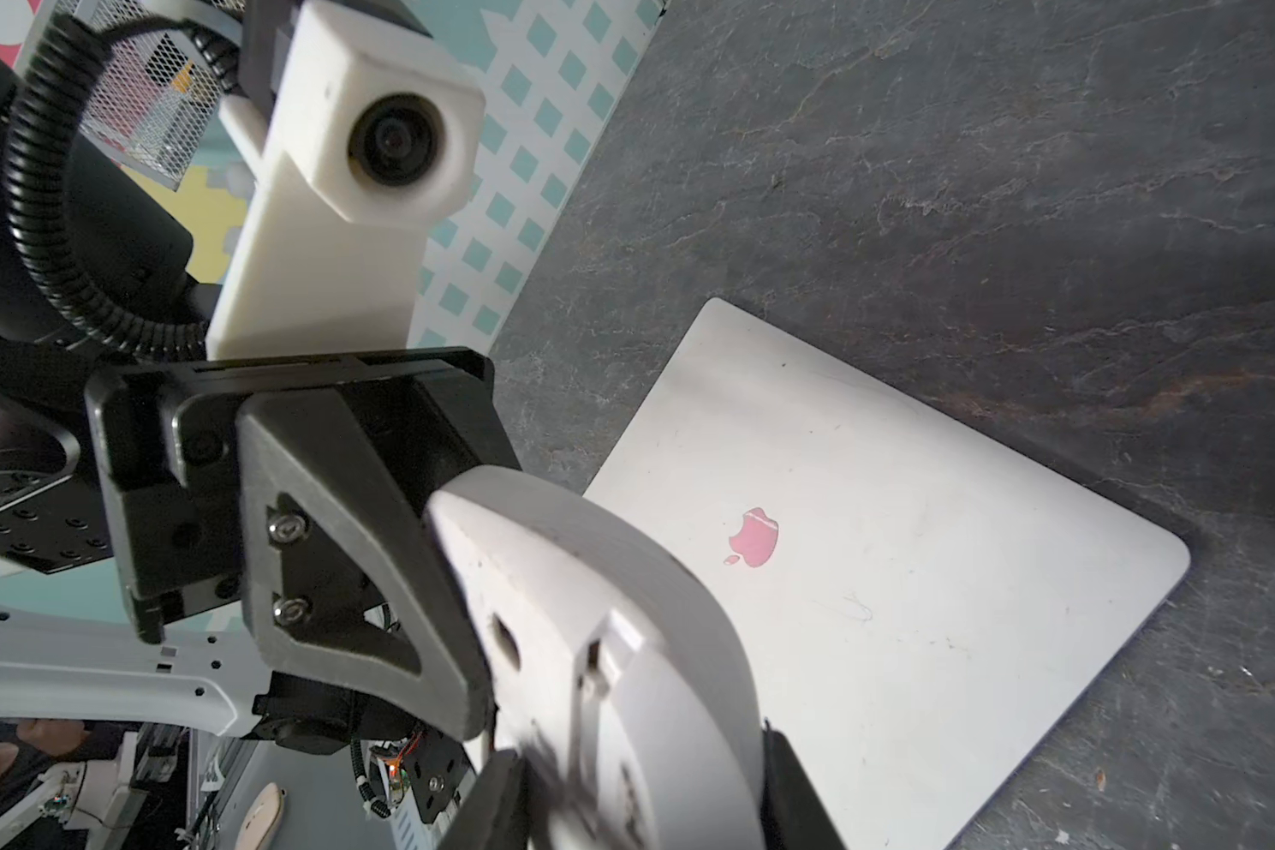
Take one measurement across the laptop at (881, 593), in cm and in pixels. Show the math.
Real size ≈ 29.9 cm
Endpoints: (650, 391), (1044, 735)
Apparent size = sqrt((1044 - 650)^2 + (735 - 391)^2) = 523 px
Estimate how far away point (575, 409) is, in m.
0.531
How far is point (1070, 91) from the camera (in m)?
0.308
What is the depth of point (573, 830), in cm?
8.3
